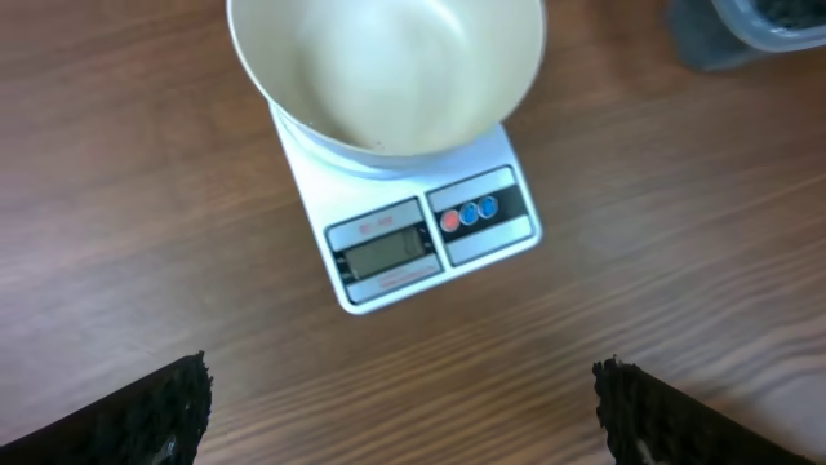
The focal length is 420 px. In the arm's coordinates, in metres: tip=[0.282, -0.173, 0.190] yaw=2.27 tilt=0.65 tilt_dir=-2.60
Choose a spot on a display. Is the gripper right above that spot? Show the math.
Display: at (394, 249)
Going straight down, the gripper lands at: (378, 334)
Gap right in the picture ≈ 0.009 m
Gap up in the picture ≈ 0.057 m
Picture right, in the arm's axes = (cos(yaw), sin(yaw)) = (cos(2.27), sin(2.27)) = (-0.644, 0.765)
Picture up, in the arm's axes = (-sin(yaw), cos(yaw)) = (-0.765, -0.644)
Move = gap right × picture right + gap up × picture up = 0.009 × (-0.644, 0.765) + 0.057 × (-0.765, -0.644) = (-0.049, -0.030) m
New position = tip + move = (0.282, -0.173) + (-0.049, -0.030) = (0.233, -0.203) m
Distance to move = √((-0.049)² + (-0.030)²) = 0.057 m
Lined up (within 0.02 m)? 0.057 ≥ 0.02, so no
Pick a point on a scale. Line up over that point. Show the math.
Scale: at (414, 225)
Going straight down, the gripper lands at: (378, 334)
Gap right in the picture ≈ 0.023 m
Gap up in the picture ≈ 0.074 m
Picture right, in the arm's axes = (cos(yaw), sin(yaw)) = (cos(2.27), sin(2.27)) = (-0.644, 0.765)
Picture up, in the arm's axes = (-sin(yaw), cos(yaw)) = (-0.765, -0.644)
Move = gap right × picture right + gap up × picture up = 0.023 × (-0.644, 0.765) + 0.074 × (-0.765, -0.644) = (-0.071, -0.030) m
New position = tip + move = (0.282, -0.173) + (-0.071, -0.030) = (0.211, -0.203) m
Distance to move = √((-0.071)² + (-0.030)²) = 0.077 m
Lined up to begin with (within 0.02 m)? 0.077 ≥ 0.02, so no
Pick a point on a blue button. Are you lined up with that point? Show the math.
Blue button: at (488, 204)
Going straight down, the gripper lands at: (378, 334)
Gap right in the picture ≈ 0.075 m
Gap up in the picture ≈ 0.090 m
Picture right, in the arm's axes = (cos(yaw), sin(yaw)) = (cos(2.27), sin(2.27)) = (-0.644, 0.765)
Picture up, in the arm's axes = (-sin(yaw), cos(yaw)) = (-0.765, -0.644)
Move = gap right × picture right + gap up × picture up = 0.075 × (-0.644, 0.765) + 0.090 × (-0.765, -0.644) = (-0.117, -0.001) m
New position = tip + move = (0.282, -0.173) + (-0.117, -0.001) = (0.165, -0.174) m
Distance to move = √((-0.117)² + (-0.001)²) = 0.117 m
Lined up (within 0.02 m)? 0.117 ≥ 0.02, so no
